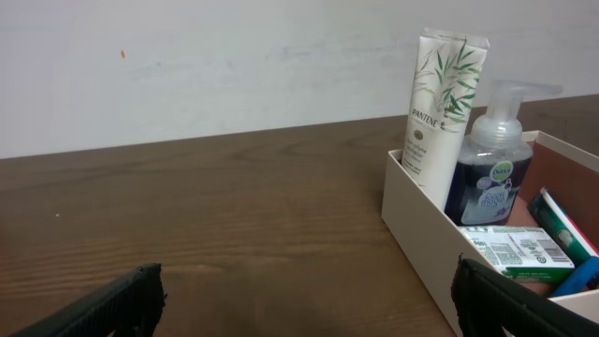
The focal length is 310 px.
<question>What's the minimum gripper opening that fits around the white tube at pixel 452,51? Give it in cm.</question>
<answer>5.1 cm</answer>
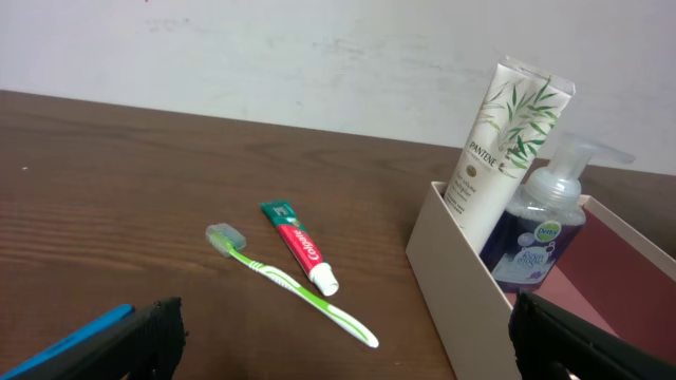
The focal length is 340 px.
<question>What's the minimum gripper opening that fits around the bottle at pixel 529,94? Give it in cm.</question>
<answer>5.3 cm</answer>
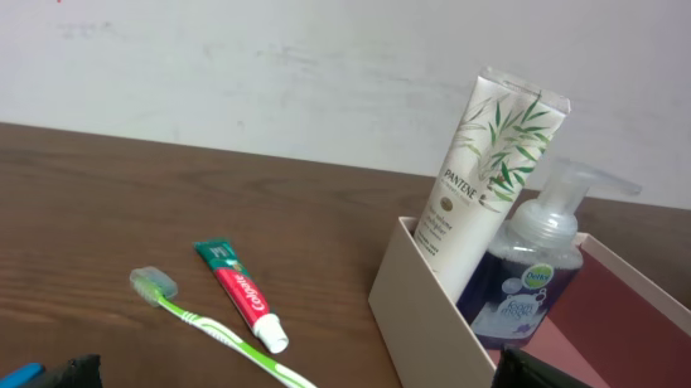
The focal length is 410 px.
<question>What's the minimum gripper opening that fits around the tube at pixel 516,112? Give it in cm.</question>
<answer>5.3 cm</answer>
